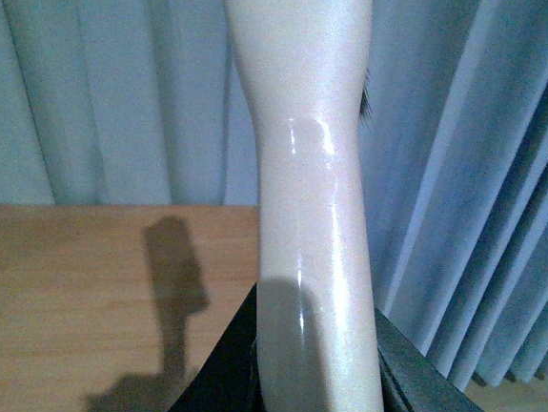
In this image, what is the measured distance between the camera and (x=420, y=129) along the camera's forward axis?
615mm

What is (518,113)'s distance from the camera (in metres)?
0.58

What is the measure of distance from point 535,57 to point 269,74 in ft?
2.04

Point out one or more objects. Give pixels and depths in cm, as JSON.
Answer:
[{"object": "cream brush handle", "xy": [309, 214], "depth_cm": 7.4}]

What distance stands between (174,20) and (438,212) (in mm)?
553

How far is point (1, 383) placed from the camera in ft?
1.17

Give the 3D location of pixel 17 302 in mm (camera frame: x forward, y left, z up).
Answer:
(445, 306, -116)

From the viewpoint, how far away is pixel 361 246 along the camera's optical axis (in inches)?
2.99

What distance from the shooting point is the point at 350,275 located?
0.237 ft

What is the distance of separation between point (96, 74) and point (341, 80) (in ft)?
1.69

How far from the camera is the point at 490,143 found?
0.63 meters

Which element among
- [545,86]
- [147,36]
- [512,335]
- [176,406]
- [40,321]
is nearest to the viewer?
[176,406]

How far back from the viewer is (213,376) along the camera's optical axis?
6.5 centimetres

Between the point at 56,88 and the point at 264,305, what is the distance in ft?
1.90

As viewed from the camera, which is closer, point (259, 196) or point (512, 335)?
point (259, 196)

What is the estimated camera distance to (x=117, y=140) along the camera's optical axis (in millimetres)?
560

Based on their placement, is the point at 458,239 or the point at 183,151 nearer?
the point at 183,151

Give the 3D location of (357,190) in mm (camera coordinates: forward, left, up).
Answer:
(80, -18, 3)
